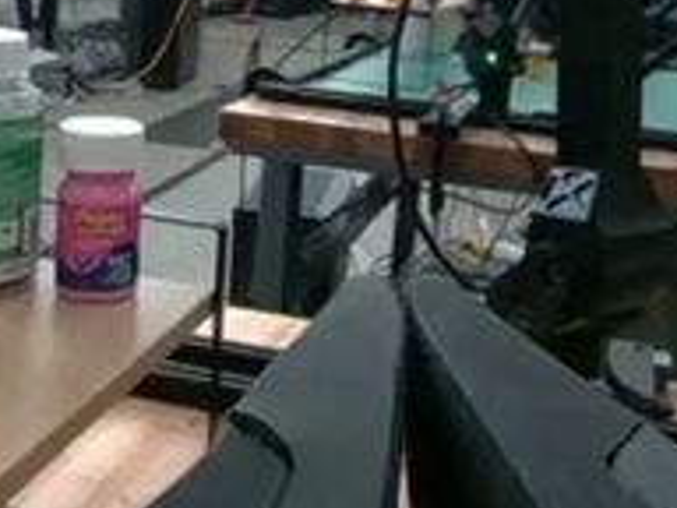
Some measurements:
> From this vantage point, how far off is the spot at pixel <121, 178> (cm)? Leave out the unit.
50.4
> From this vantage point, how far off is the spot at pixel <364, 107> (cm)? Leave out the unit.
184.8
> From this vantage point, how far off is the spot at pixel <111, 29> (cm)? Leave out the unit.
508.3
> From this vantage point, how far off is the spot at pixel <312, 128> (cm)? Leave out the unit.
175.2
